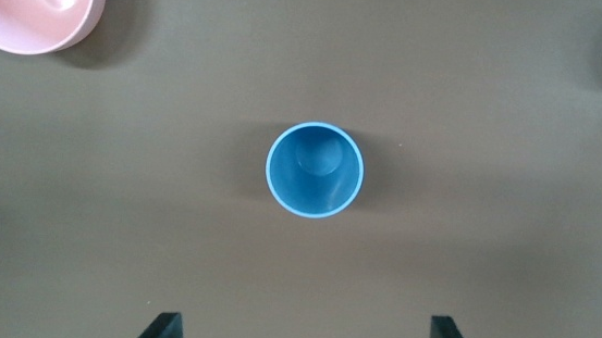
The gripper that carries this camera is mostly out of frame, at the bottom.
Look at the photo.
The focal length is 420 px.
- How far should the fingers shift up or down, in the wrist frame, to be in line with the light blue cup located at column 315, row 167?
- 1.2 inches up.
